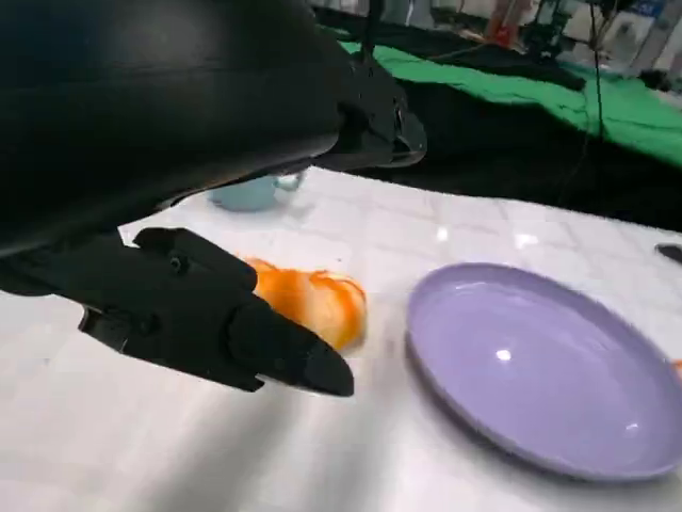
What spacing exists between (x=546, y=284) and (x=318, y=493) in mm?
267

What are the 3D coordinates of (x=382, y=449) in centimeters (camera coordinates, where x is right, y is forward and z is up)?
(2.0, 23.9, -11.0)

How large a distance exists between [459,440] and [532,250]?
30.1 centimetres

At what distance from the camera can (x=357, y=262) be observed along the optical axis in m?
0.40

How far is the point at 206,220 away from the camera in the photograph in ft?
1.34

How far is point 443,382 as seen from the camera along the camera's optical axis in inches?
11.06

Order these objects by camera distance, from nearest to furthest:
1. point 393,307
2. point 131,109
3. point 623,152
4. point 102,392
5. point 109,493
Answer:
point 131,109
point 109,493
point 102,392
point 393,307
point 623,152

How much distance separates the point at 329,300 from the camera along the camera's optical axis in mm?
282

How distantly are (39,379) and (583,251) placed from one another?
54.4 centimetres

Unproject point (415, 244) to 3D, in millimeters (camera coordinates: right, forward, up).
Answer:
(72, 445, 14)

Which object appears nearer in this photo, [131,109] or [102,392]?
[131,109]

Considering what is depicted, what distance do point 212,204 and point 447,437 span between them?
0.32 metres

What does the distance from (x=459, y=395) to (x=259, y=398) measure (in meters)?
0.13

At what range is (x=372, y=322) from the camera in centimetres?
32.9

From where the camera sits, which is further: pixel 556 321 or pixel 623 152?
pixel 623 152

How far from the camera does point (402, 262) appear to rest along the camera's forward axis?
1.344 ft

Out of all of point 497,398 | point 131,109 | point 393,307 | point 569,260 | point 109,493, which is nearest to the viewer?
point 131,109

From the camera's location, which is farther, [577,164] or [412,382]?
[577,164]

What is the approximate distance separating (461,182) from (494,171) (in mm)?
65

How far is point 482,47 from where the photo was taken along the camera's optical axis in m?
1.02

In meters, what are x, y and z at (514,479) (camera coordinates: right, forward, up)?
(0.096, 0.238, -0.128)

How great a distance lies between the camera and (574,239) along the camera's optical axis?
53.2 cm

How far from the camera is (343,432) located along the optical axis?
0.24 metres
